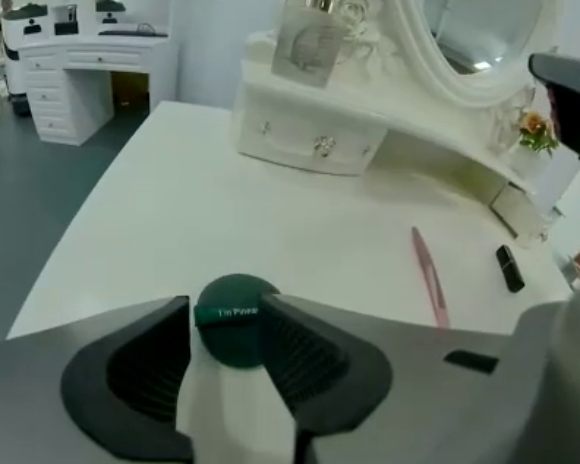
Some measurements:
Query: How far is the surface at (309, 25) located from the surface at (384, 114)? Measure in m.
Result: 0.119
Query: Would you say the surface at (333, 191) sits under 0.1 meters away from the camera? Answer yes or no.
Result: no
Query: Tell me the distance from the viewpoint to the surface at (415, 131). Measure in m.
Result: 0.244
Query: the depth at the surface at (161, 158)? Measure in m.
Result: 0.192
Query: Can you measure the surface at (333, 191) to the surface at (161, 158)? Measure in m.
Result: 0.193
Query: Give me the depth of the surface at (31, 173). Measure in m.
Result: 0.735
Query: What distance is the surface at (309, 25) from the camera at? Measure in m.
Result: 0.161
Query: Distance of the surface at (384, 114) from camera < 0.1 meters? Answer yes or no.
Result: no
